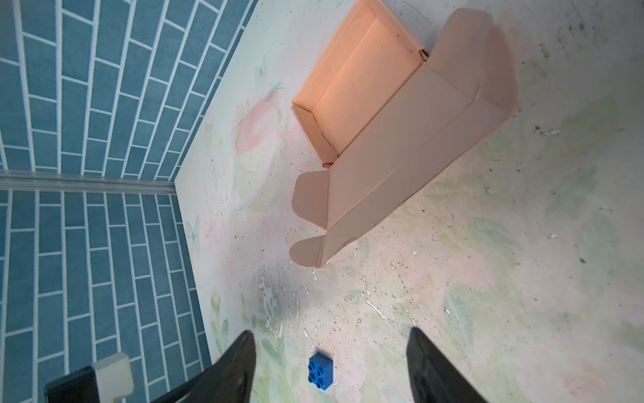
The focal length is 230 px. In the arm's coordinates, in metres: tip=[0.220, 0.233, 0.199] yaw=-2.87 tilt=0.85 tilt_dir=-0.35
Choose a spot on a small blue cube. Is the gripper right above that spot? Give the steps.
Small blue cube: pixel (320, 364)
Where the gripper would land: (451, 260)
Error right in the image ≈ -0.164 m
Error up in the image ≈ -0.161 m
Image right, in the arm's axes = (cos(yaw), sin(yaw)) = (cos(-2.87), sin(-2.87)) = (-0.963, -0.268)
Image up, in the arm's axes = (-sin(yaw), cos(yaw)) = (0.268, -0.963)
Move = error right · image right + error up · image up = -0.164 · (-0.963, -0.268) + (-0.161) · (0.268, -0.963) = (0.115, 0.199) m
Target = tip + move = (0.220, 0.233) + (0.115, 0.199) = (0.335, 0.432) m
Distance to move = √(0.115² + 0.199²) = 0.230 m
Lined up (within 0.02 m)? 0.230 ≥ 0.02, so no
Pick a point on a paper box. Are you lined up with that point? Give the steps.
Paper box: pixel (367, 115)
Where the gripper would land: (451, 260)
Error right in the image ≈ -0.095 m
Error up in the image ≈ 0.162 m
Image right, in the arm's axes = (cos(yaw), sin(yaw)) = (cos(-2.87), sin(-2.87)) = (-0.963, -0.268)
Image up, in the arm's axes = (-sin(yaw), cos(yaw)) = (0.268, -0.963)
Move = error right · image right + error up · image up = -0.095 · (-0.963, -0.268) + 0.162 · (0.268, -0.963) = (0.135, -0.131) m
Target = tip + move = (0.220, 0.233) + (0.135, -0.131) = (0.355, 0.102) m
Distance to move = √(0.135² + (-0.131)²) = 0.188 m
Lined up (within 0.02 m)? 0.188 ≥ 0.02, so no
